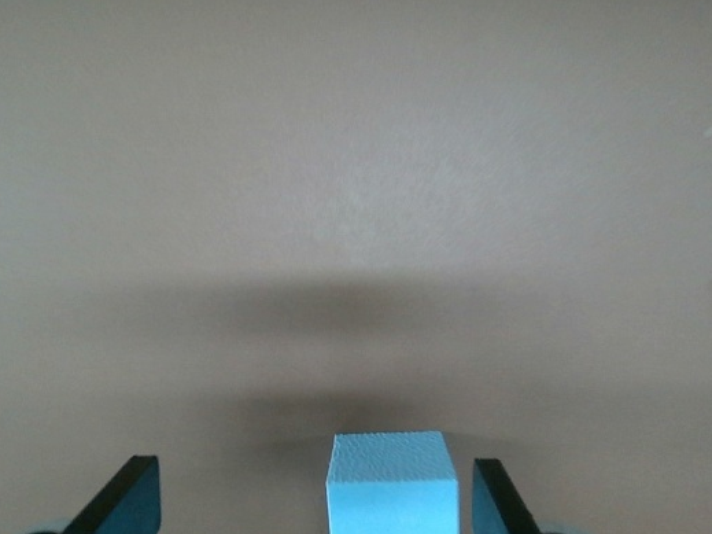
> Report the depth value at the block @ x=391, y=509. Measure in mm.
237 mm.
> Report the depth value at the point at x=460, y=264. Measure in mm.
290 mm.
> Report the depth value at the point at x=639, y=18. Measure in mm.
278 mm.
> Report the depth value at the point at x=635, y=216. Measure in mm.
286 mm.
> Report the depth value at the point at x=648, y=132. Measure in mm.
282 mm.
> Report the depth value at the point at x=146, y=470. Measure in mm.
140 mm.
